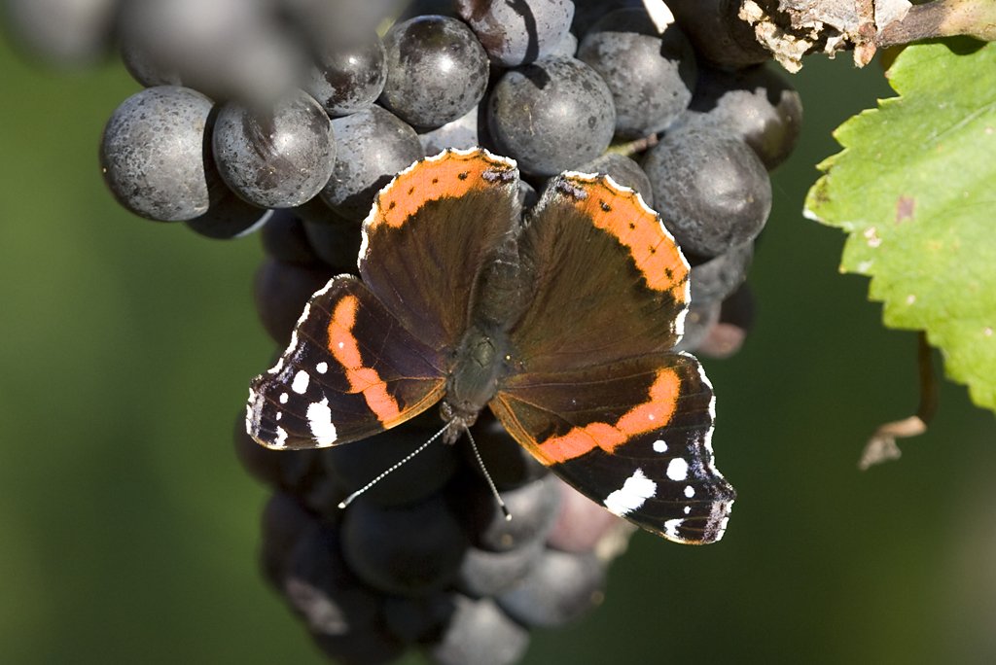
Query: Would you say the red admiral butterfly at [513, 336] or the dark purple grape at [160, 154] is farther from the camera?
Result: the red admiral butterfly
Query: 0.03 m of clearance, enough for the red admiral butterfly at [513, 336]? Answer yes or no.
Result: no
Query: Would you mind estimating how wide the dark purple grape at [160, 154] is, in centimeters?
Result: 1.5 cm
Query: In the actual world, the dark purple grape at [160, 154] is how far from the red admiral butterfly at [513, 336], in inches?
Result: 2.1 in
